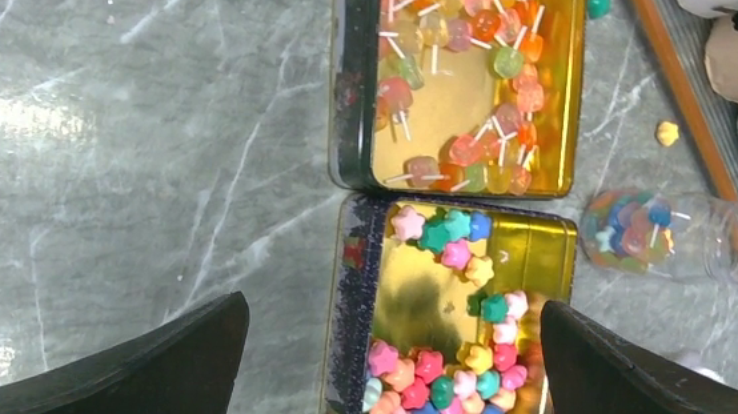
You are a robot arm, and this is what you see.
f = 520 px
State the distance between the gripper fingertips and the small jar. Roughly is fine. 34 cm
